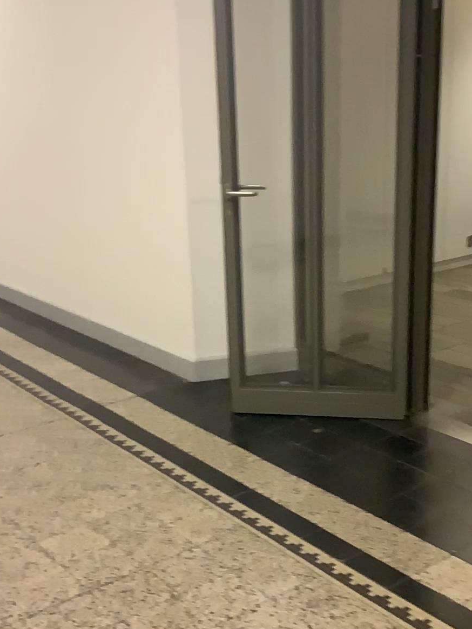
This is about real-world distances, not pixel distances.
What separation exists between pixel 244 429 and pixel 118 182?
1690 mm

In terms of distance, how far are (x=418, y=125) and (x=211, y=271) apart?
1.32 m

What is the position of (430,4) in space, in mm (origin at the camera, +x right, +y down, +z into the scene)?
(778, -1240, 3495)

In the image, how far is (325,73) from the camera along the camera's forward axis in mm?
3590

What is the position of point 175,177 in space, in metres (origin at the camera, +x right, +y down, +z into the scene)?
(-0.30, -0.68, 4.35)

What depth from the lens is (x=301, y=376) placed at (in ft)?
13.5

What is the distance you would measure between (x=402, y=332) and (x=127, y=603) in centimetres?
184

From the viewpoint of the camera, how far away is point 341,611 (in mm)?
2493

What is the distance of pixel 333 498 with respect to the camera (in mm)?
3192

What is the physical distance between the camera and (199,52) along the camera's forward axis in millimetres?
4087

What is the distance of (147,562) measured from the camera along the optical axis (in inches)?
110

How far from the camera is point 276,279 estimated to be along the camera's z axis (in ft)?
14.6

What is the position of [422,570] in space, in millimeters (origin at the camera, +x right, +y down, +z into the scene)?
(587, 807, 2681)

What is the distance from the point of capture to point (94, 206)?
504cm

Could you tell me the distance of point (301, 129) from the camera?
3804 mm

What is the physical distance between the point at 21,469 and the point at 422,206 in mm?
2016
